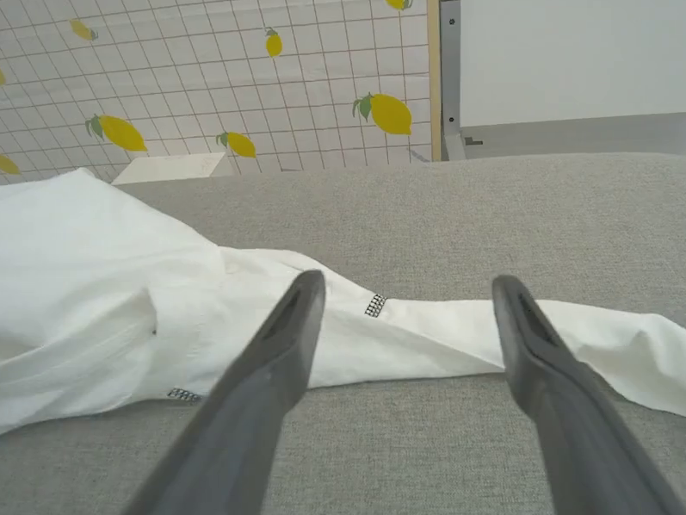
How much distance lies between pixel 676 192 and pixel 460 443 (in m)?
0.284

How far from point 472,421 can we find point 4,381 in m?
0.230

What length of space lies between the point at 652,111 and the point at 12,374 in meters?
1.202

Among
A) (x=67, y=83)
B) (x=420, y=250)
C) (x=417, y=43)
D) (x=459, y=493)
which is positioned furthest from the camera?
(x=67, y=83)

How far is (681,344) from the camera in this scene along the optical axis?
17.8 centimetres

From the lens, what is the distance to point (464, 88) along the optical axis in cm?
94.8

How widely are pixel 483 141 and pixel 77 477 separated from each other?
1.067 m

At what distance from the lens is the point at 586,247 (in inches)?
10.60

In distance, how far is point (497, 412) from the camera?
199 millimetres

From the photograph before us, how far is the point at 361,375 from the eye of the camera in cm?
22.3

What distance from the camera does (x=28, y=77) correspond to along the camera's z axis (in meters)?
0.905

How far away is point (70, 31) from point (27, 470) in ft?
2.898

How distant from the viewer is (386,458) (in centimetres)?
19.3

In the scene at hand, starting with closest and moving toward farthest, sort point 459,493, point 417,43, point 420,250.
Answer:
point 459,493 < point 420,250 < point 417,43

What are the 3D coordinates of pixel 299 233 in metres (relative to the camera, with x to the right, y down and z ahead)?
(-0.032, -0.018, 0.330)

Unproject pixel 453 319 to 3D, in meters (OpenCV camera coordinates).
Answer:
(0.060, 0.034, 0.227)

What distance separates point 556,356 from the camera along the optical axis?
0.075 m

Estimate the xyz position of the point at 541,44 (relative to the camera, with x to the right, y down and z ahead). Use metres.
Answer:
(0.431, -0.464, 0.858)

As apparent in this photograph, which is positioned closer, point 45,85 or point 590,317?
point 590,317

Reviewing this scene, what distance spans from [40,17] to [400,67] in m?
0.680

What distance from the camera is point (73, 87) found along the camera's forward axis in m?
0.909

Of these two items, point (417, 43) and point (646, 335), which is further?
point (417, 43)

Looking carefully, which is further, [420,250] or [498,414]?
[420,250]
